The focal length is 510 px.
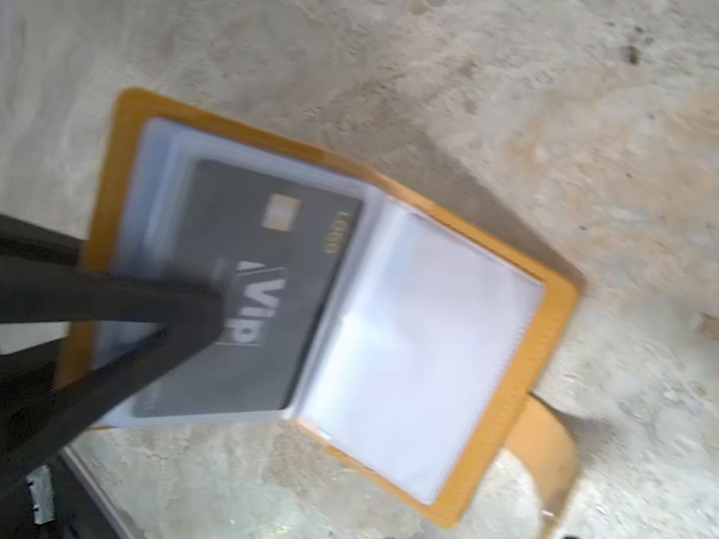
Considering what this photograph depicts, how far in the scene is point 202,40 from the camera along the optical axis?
0.315 meters

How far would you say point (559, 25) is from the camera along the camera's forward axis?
17.1cm

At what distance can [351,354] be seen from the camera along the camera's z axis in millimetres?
218

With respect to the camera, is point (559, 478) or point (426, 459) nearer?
point (559, 478)

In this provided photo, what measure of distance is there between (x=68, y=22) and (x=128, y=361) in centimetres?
34.5

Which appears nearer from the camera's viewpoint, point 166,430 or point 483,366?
point 483,366

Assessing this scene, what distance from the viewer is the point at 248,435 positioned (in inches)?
11.28

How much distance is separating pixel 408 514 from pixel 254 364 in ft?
0.287

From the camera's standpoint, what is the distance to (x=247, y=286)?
0.614 feet

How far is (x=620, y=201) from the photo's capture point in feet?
0.512

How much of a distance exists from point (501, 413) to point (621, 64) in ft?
0.408

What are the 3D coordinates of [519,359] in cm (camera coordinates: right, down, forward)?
(6.0, 3.2, 18.0)

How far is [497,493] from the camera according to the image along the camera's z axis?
0.613 ft

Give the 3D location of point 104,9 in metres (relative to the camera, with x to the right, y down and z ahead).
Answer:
(-0.163, -0.163, 0.388)

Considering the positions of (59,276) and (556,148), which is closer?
(59,276)

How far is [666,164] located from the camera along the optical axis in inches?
5.74

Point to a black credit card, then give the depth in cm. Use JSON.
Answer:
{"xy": [274, 277], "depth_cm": 19.1}

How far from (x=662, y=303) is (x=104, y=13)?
0.395 metres
